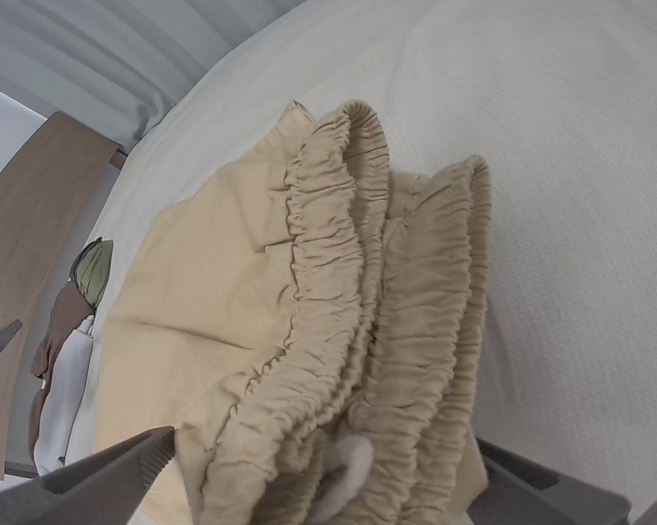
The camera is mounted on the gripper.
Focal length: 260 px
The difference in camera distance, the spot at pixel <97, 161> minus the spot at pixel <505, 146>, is 85 centimeters.
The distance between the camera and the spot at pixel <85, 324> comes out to 34 centimeters.
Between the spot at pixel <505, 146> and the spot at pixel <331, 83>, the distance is 17 centimeters.
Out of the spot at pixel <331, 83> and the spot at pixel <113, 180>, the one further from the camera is the spot at pixel <113, 180>.
